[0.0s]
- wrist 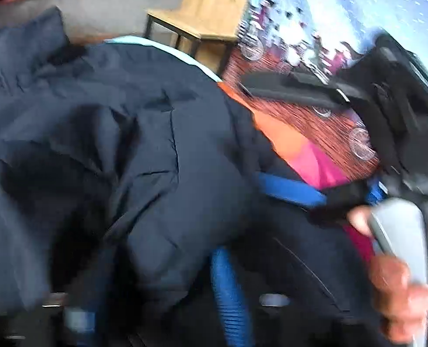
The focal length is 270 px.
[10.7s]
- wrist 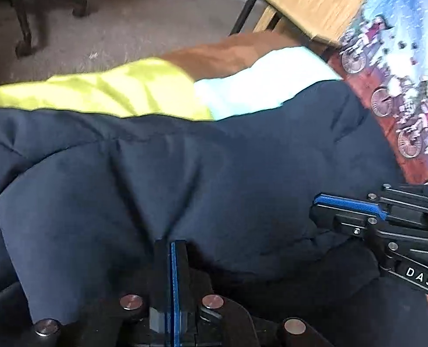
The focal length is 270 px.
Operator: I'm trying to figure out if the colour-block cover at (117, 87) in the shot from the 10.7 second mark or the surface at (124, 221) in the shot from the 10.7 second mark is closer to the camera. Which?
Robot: The surface at (124, 221) in the shot from the 10.7 second mark is nearer the lens.
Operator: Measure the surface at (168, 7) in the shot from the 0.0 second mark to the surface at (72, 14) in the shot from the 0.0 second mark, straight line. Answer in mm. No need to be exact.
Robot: About 814 mm, straight-line.
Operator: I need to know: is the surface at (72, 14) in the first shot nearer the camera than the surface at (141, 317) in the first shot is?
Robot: no
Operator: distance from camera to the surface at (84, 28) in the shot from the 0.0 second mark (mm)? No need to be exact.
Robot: 1476 mm, roughly.
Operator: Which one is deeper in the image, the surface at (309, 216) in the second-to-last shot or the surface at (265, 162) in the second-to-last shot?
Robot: The surface at (265, 162) in the second-to-last shot is more distant.
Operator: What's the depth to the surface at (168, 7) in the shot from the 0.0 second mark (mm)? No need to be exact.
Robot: Depth: 1861 mm.
